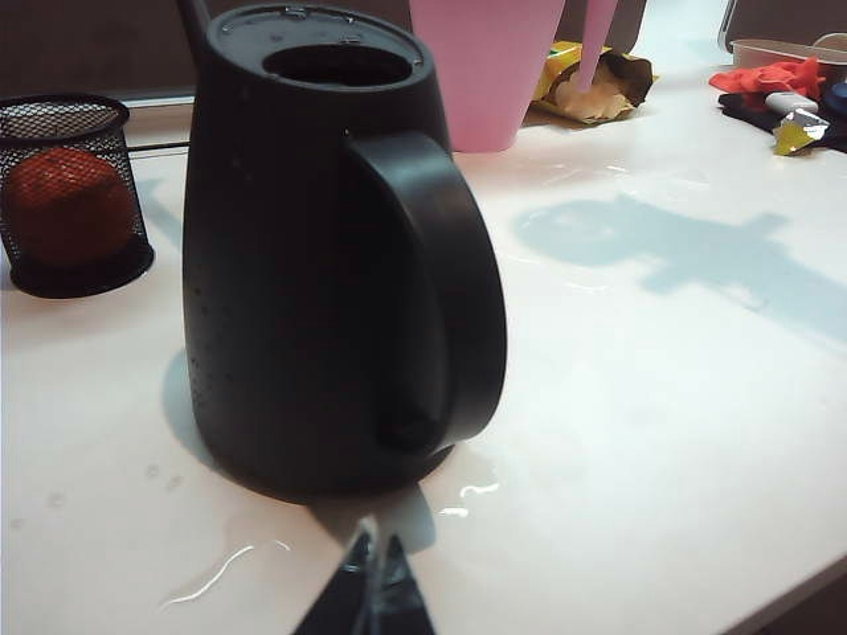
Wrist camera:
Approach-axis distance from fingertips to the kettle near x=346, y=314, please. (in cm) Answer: 11.6 cm.
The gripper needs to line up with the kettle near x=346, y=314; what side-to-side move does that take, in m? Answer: Left 0.022 m.
